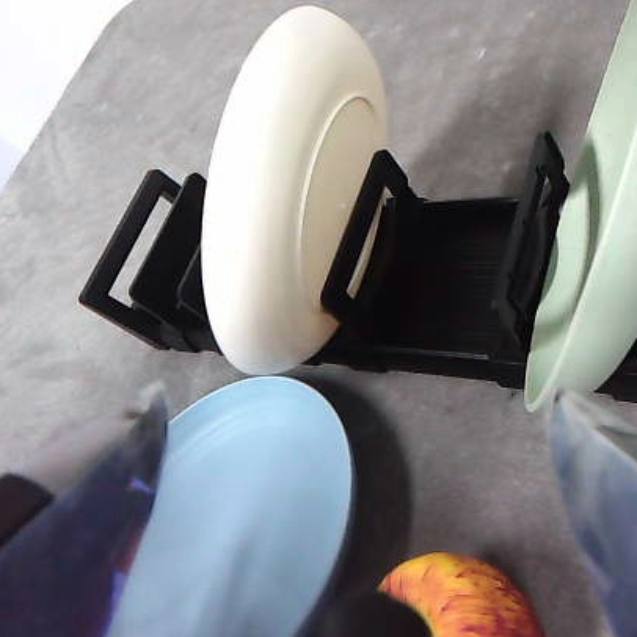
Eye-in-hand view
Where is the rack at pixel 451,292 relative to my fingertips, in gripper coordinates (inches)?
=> 2.2 inches right, then 3.6 inches down, then 10.9 inches forward
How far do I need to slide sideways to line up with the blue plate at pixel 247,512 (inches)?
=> 2.7 inches left
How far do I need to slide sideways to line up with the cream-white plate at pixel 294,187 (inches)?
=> 1.2 inches left
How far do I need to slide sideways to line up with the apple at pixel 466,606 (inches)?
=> 1.6 inches right
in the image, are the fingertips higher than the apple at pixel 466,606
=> yes
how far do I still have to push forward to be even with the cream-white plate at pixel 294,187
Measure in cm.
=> 19.3 centimetres
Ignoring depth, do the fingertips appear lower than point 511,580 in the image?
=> no
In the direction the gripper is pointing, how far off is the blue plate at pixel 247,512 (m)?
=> 0.228 metres
